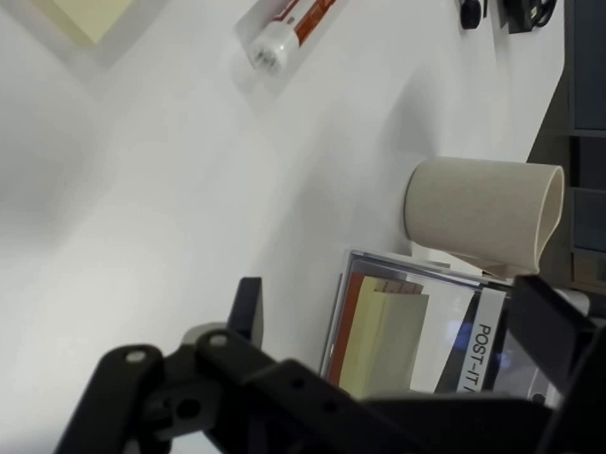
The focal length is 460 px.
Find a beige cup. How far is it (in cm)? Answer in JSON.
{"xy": [483, 212], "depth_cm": 33.5}
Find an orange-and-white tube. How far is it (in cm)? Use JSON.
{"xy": [286, 32], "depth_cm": 21.1}
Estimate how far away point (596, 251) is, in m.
4.872
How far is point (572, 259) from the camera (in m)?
5.059
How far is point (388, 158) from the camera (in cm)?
34.5
